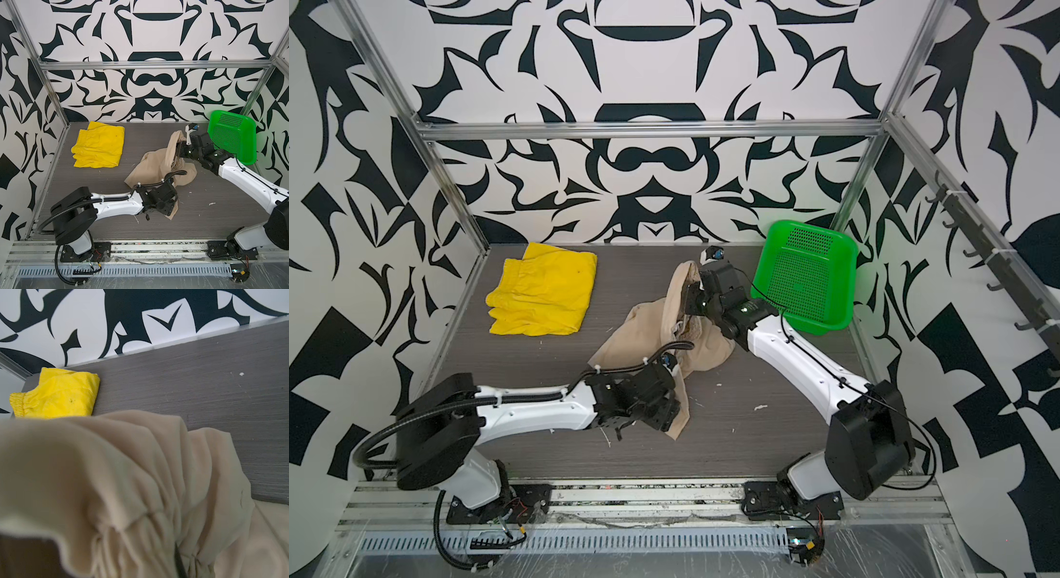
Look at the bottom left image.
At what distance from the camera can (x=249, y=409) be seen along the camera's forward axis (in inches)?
11.38

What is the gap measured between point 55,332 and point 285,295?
21.94 inches

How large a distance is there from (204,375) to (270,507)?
0.835ft

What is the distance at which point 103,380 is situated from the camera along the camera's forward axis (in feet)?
1.614

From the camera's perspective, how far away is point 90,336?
49.9 cm

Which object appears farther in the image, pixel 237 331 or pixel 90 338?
pixel 90 338

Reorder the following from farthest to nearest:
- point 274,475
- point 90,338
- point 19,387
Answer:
1. point 19,387
2. point 90,338
3. point 274,475

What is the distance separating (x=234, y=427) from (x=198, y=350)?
0.643ft

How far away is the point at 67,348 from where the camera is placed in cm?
56.0

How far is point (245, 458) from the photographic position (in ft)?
0.871

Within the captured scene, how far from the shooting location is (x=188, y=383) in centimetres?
36.7

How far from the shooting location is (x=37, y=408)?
504 millimetres

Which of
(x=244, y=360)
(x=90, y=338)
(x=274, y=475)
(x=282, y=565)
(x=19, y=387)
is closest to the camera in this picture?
(x=282, y=565)

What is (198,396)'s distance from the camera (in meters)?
0.344

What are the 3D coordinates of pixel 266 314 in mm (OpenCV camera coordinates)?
(257, -235, 338)

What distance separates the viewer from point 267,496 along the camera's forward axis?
23.6 cm

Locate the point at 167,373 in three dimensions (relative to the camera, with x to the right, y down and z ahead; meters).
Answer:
(0.056, -0.131, 0.402)

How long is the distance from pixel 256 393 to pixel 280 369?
2.34 inches

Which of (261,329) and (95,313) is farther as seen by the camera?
(95,313)

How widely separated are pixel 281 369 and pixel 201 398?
14.7 centimetres

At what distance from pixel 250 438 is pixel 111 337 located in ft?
1.400

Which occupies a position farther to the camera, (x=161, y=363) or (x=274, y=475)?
(x=161, y=363)

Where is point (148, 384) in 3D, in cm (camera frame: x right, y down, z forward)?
(1.1, -11.0, 41.6)
